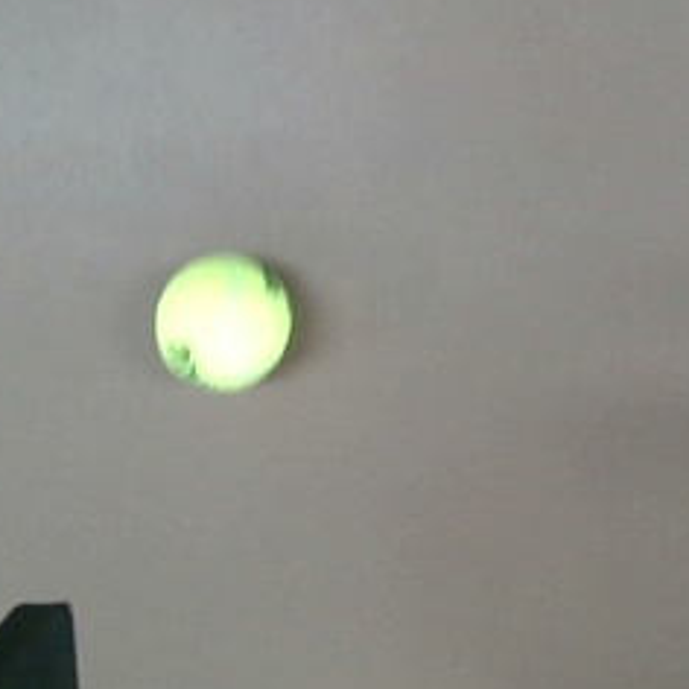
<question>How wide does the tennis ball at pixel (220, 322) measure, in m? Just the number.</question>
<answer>0.068</answer>
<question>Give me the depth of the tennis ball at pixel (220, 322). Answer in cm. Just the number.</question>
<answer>57.3</answer>
